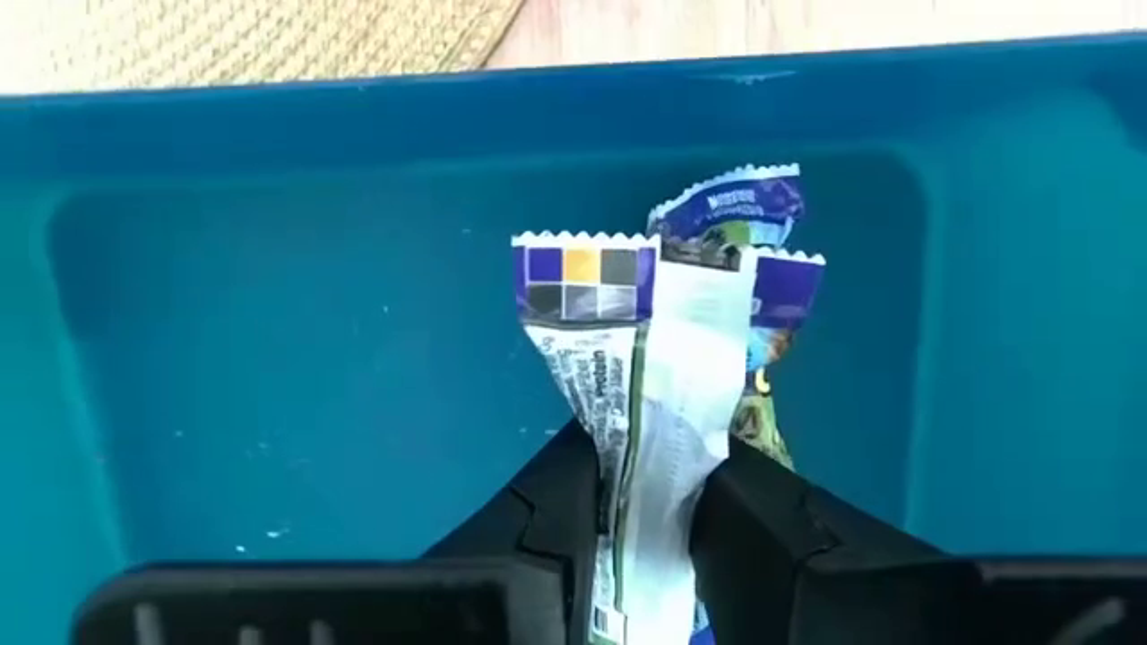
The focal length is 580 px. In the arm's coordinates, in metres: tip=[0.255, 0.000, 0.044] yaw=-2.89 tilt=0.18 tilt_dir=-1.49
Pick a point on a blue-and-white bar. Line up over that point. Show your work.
Blue-and-white bar: at (672, 386)
Going straight down, the gripper lands at: (631, 429)
Gap right in the image ≈ 0.003 m
Gap up in the image ≈ 0.016 m
Image right, in the arm's axes = (cos(yaw), sin(yaw)) = (cos(-2.89), sin(-2.89)) = (-0.969, -0.249)
Image up, in the arm's axes = (-sin(yaw), cos(yaw)) = (0.249, -0.969)
Move = gap right × image right + gap up × image up = 0.003 × (-0.969, -0.249) + 0.016 × (0.249, -0.969) = (0.001, -0.016) m
Goal = tip + move = (0.255, 0.000) + (0.001, -0.016) = (0.256, -0.016) m
Distance to move = √(0.001² + (-0.016)²) = 0.016 m
Lined up before the move (within 0.02 m)? 0.016 < 0.02, so yes
